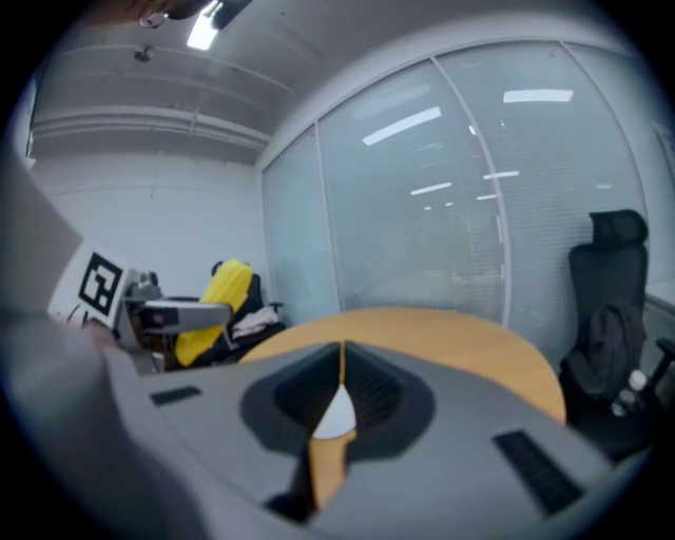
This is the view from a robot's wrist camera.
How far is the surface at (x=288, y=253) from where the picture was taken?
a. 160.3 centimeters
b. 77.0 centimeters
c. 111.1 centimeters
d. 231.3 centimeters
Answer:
a.
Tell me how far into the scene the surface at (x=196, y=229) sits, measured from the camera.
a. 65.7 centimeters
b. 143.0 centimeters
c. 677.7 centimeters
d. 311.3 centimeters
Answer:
b.
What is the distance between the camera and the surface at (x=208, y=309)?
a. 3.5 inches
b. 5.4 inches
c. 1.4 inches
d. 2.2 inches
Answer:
b.
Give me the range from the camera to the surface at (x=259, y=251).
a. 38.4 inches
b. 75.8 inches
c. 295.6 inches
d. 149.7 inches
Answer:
b.
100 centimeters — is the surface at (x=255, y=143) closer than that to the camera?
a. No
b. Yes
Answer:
a.
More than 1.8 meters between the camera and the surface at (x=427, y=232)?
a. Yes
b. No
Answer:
b.
